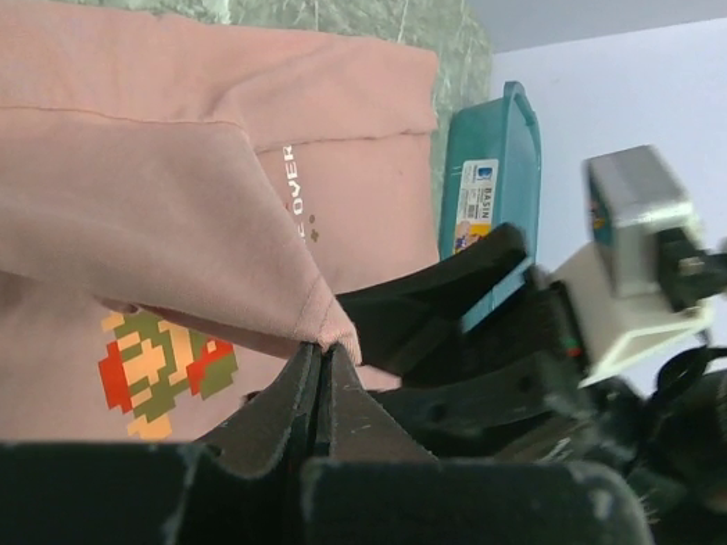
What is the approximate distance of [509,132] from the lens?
0.743 m

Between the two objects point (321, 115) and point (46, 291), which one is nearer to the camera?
point (46, 291)

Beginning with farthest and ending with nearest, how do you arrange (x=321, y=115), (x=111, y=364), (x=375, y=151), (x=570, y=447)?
(x=375, y=151) → (x=321, y=115) → (x=111, y=364) → (x=570, y=447)

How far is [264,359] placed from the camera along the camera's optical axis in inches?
15.76

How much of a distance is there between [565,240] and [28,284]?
799mm

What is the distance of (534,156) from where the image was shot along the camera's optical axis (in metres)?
0.875

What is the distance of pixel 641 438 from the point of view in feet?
0.761

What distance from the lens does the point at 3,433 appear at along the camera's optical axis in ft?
0.767

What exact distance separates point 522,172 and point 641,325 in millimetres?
674

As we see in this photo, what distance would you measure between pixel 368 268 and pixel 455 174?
247mm

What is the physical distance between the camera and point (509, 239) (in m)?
0.232

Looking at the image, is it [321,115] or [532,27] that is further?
[532,27]

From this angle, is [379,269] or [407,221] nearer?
[379,269]

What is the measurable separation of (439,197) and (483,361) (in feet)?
1.658

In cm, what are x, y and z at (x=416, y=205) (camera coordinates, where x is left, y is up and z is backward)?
(-6.3, 7.8, -64.4)

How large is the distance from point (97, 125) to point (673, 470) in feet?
0.944

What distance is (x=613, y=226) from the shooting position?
0.178 m

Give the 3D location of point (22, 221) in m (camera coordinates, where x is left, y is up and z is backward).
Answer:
(0.117, 0.018, -0.182)

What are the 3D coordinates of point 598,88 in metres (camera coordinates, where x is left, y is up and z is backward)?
(-0.373, 0.293, -0.875)

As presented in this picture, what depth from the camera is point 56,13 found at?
248 millimetres

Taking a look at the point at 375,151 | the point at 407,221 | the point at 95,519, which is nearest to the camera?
the point at 95,519

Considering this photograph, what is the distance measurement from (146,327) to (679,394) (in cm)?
26.6

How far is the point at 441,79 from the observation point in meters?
0.711
